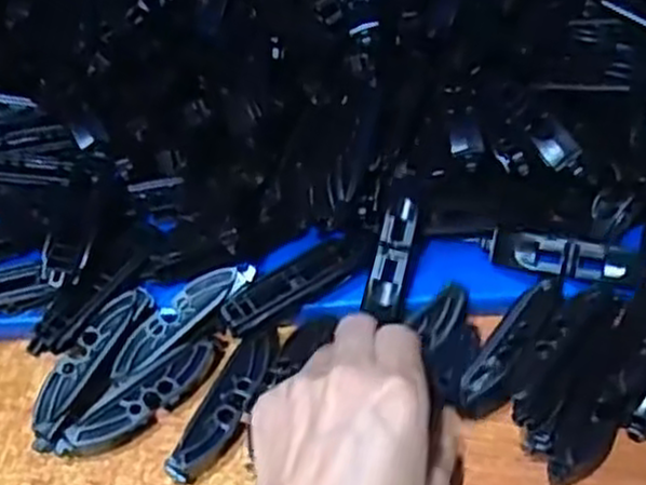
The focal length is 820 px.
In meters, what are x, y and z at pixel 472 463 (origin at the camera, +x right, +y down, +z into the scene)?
(0.066, 0.098, 0.359)

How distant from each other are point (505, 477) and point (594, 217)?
5.26 inches

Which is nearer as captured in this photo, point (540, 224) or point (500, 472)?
point (500, 472)

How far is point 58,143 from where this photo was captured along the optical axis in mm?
450

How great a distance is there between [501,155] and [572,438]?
0.14m

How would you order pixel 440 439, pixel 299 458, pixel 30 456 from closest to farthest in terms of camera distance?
pixel 299 458, pixel 440 439, pixel 30 456

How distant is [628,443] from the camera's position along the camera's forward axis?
0.36 metres

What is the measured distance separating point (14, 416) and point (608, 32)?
1.127 ft

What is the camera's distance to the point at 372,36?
1.315 feet

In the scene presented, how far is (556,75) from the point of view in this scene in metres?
0.41

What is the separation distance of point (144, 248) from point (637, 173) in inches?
9.36

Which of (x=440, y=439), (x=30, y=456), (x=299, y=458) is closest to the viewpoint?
(x=299, y=458)

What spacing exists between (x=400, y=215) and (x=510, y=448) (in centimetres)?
11.7

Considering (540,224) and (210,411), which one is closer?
(210,411)

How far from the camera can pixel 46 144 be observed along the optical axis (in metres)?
0.45

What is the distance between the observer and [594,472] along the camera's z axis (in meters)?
0.35

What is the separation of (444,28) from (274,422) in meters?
0.21

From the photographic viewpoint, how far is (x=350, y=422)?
0.29 m

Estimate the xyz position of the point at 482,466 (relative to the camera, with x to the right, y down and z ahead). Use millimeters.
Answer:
(70, 98, 359)

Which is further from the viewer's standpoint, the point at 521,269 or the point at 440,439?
the point at 521,269

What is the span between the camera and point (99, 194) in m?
0.40

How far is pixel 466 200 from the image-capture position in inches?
16.25

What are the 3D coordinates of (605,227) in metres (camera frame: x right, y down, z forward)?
(0.138, -0.007, 0.395)
